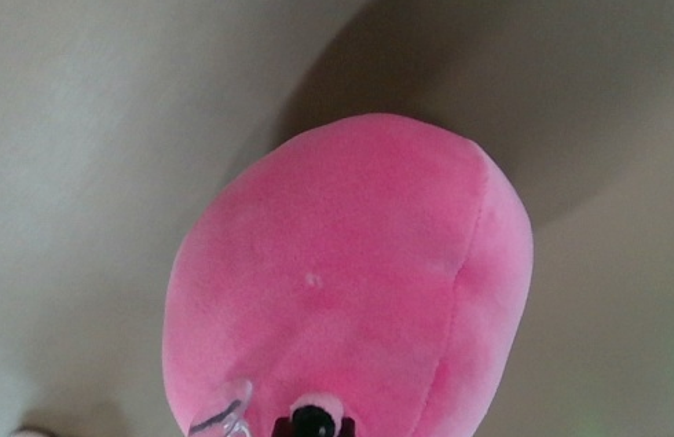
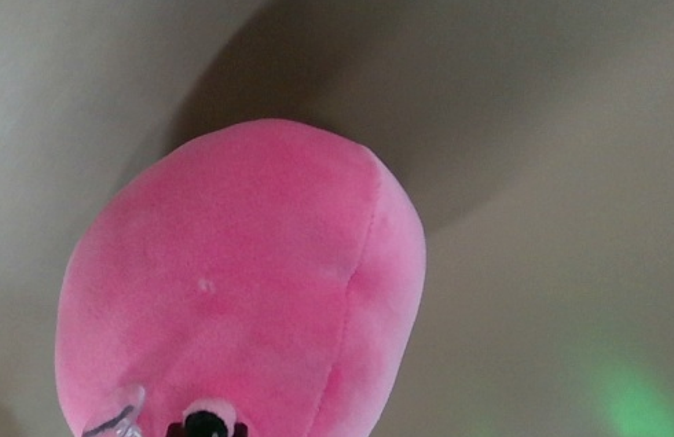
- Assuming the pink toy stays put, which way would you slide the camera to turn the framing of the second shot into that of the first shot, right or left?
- Left.
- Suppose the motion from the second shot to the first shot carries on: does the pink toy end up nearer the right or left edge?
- Right.
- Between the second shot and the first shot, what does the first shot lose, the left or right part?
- Right.
